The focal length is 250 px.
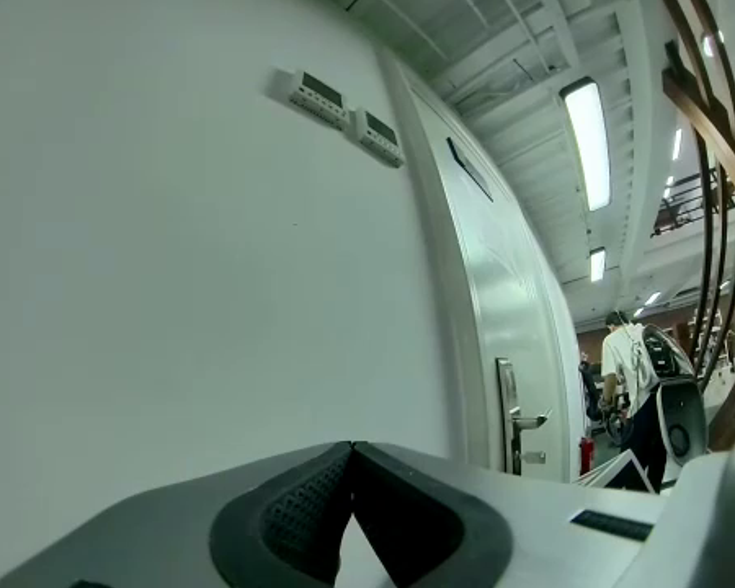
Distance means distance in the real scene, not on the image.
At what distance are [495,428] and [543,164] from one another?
2.355 m

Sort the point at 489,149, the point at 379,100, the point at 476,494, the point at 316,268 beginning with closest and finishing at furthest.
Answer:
the point at 476,494
the point at 316,268
the point at 379,100
the point at 489,149

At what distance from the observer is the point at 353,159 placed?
0.318 metres

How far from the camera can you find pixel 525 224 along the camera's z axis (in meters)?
1.514

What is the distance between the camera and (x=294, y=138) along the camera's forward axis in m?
0.253

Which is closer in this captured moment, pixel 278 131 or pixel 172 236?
pixel 172 236

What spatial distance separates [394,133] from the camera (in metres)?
0.409

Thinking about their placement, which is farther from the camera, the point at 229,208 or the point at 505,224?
the point at 505,224

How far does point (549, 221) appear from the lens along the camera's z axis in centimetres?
250.2

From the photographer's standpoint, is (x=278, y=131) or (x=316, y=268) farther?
(x=278, y=131)

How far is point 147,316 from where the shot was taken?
4.45 inches

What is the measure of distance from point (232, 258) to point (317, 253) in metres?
0.078

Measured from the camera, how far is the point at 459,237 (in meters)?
0.394

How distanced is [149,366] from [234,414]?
58mm

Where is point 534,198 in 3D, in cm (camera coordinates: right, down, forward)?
(166.0, -98.4, 219.3)

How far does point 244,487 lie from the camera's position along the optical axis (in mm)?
55

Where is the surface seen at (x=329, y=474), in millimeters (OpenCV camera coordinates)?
(-13, 66, 75)

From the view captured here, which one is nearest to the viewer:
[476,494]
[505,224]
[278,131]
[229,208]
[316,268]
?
[476,494]

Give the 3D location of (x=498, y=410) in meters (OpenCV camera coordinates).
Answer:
(0.259, 0.219, 0.416)

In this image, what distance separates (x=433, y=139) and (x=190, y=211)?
695mm

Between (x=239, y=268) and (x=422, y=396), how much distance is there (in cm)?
22.2

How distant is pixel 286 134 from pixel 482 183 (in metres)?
0.873

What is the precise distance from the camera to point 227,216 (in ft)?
0.559
